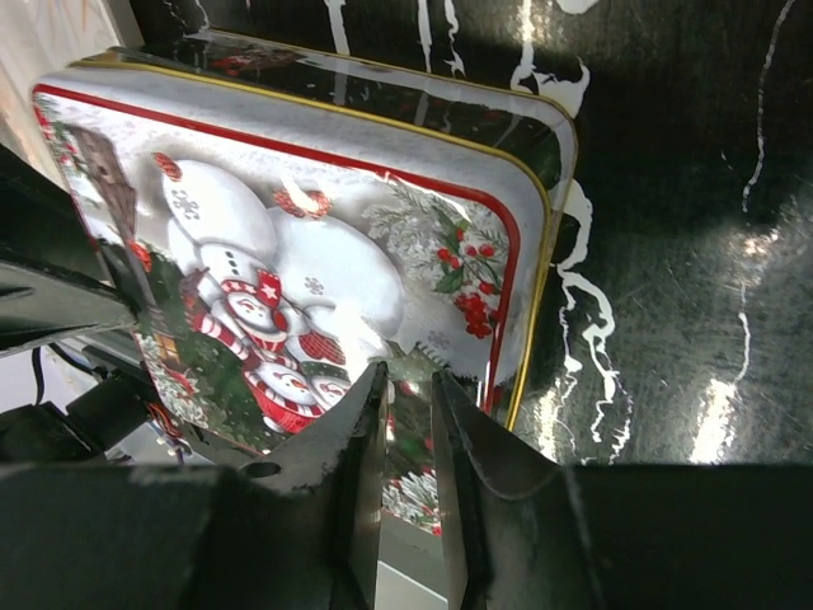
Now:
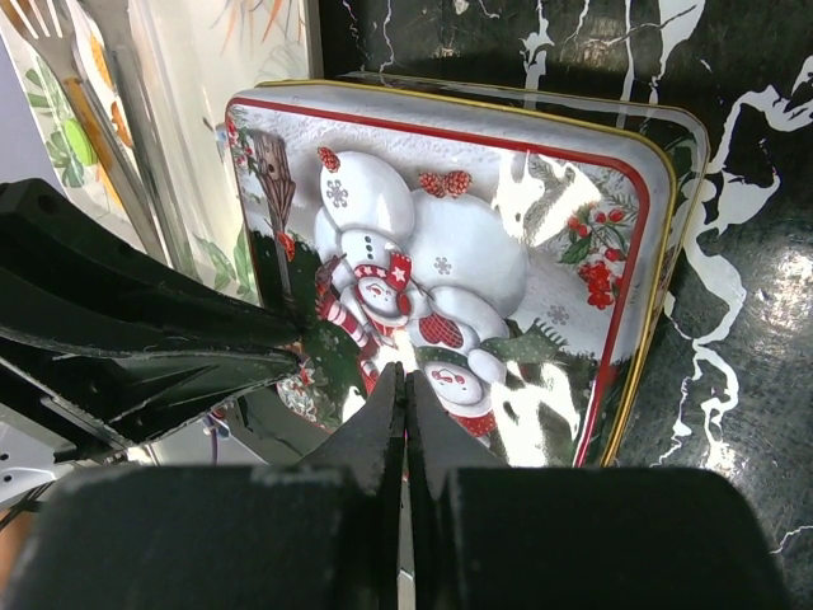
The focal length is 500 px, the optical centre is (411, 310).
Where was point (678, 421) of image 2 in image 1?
[567, 356]
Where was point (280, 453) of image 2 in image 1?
[237, 459]
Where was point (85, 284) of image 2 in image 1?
out of view
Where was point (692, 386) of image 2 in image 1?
[570, 317]
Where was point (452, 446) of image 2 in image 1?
on the gripper
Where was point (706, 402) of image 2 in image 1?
[587, 330]
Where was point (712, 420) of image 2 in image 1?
[596, 348]
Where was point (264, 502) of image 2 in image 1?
on the gripper
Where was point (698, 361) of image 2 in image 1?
[567, 288]
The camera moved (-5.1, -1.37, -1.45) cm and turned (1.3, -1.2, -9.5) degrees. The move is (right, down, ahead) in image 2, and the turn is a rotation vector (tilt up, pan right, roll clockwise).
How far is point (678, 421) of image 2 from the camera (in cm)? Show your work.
In image 1: (567, 356)
Lens distortion: small
Corrected for the turn = (567, 356) rotated by (-1.3, 1.2, 9.5) degrees = (568, 394)
Shift in x = 568 − 678 = -110 px
Pixels from centre = 568 − 411 = 157 px
Depth = (focal length × move right − pixels from centre × move ahead) / shift = (500 × (-5.1) − 157 × (-1.45)) / (-110) = (-2550 − (-227.65)) / (-110) = -2322.35 / (-110) = 21.1 cm
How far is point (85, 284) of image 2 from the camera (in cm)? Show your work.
In image 1: out of view, so can't triangulate
Depth ≈ 20.1 cm
